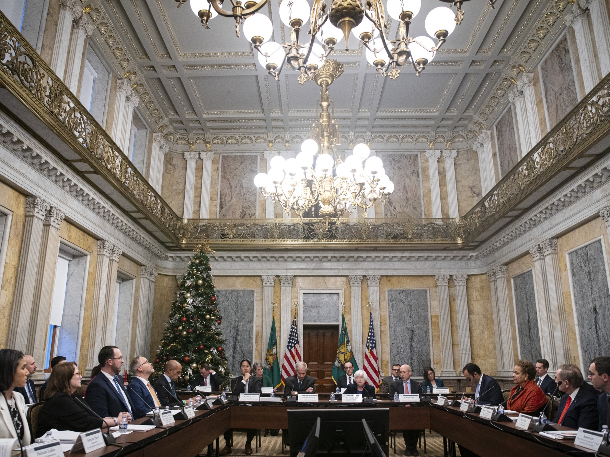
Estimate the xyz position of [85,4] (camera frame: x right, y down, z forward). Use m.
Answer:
(-4.19, -4.29, 8.74)

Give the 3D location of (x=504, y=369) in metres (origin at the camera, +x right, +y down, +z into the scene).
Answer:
(5.18, 3.67, 11.90)

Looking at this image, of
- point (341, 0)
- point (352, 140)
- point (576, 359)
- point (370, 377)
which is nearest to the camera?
point (341, 0)

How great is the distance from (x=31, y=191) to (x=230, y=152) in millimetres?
7923

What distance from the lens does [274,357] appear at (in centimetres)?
1221

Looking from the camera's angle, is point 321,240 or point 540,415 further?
point 321,240

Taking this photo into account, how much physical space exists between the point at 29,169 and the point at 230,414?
4810 mm

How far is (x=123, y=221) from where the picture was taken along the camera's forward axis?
10088mm

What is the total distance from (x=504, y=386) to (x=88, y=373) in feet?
32.3

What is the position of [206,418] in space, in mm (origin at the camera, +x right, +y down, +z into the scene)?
(-1213, 2334, 5614)

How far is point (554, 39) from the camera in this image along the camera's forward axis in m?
9.67

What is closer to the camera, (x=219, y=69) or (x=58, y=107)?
(x=58, y=107)

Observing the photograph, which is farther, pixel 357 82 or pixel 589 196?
pixel 357 82

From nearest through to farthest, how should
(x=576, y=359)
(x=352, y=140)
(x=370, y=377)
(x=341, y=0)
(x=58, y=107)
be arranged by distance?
(x=341, y=0), (x=58, y=107), (x=576, y=359), (x=370, y=377), (x=352, y=140)

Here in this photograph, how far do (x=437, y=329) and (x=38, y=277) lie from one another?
32.8ft

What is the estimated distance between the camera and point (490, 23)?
9.83 m

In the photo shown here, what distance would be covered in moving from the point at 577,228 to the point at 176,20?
30.3 ft

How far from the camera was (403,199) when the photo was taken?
1398cm

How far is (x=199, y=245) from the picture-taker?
12.5 meters

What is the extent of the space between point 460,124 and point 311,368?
8.51m

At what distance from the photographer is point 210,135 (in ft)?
47.3

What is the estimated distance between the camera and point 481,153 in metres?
13.6

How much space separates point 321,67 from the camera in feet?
24.2
